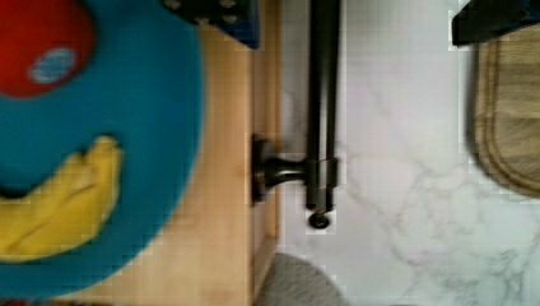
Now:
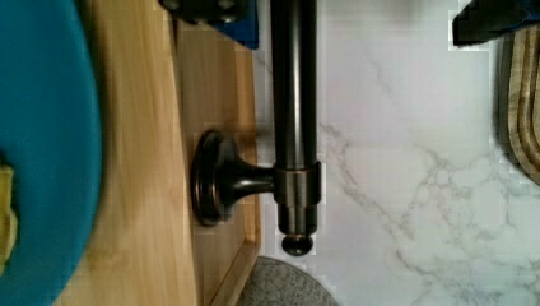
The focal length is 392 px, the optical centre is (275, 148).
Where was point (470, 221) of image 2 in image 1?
[450, 219]
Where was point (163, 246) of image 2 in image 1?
[227, 209]
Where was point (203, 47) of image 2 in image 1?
[254, 72]
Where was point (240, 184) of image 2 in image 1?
[279, 173]
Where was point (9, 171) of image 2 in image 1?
[120, 150]
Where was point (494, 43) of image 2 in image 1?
[463, 79]
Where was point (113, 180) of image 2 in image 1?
[195, 158]
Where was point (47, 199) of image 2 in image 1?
[147, 170]
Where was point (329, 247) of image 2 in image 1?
[335, 243]
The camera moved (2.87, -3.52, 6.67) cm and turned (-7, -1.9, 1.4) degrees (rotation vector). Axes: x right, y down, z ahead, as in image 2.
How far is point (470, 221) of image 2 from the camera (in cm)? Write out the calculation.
Same point in image 1: (450, 219)
Lens distortion: small
With the camera's turn undone = (450, 219) rotated by (7, 1.9, -1.4) degrees = (464, 167)
Shift in y = 167 − 221 = -54 px
Pixels from centre = 167 − 148 = 19 px
Depth = (focal length × move down − pixels from centre × move ahead) / shift = (392 × (-3.52) − 19 × 6.67) / (-54) = (-1379.84 − 126.73) / (-54) = -1506.57 / (-54) = 27.9 cm
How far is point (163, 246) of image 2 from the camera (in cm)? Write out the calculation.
Same point in image 1: (227, 209)
Lens distortion: small
With the camera's turn undone = (227, 209) rotated by (7, 1.9, -1.4) degrees = (242, 161)
Shift in y = 161 − 246 = -85 px
Pixels from centre = 161 − 148 = 13 px
Depth = (focal length × move down − pixels from centre × move ahead) / shift = (392 × (-3.52) − 13 × 6.67) / (-85) = (-1379.84 − 86.71) / (-85) = -1466.55 / (-85) = 17.3 cm
